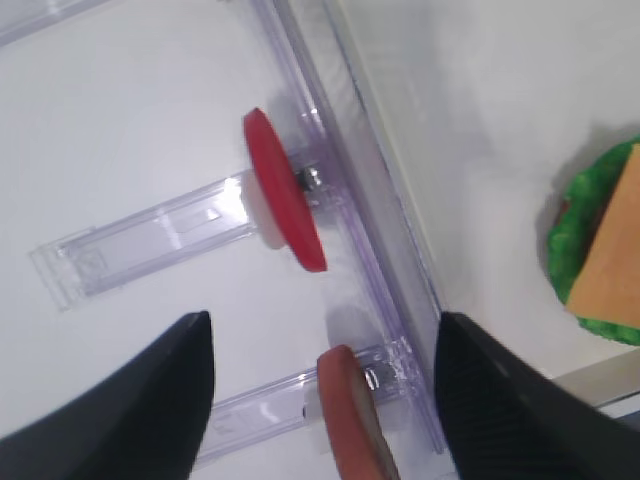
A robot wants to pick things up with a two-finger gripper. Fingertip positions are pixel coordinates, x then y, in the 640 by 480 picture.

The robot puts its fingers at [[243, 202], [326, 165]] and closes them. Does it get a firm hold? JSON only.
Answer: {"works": true}

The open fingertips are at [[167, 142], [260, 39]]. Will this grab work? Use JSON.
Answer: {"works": false, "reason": "misses"}

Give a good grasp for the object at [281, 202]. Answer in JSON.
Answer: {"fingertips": [[252, 206], [321, 177]]}

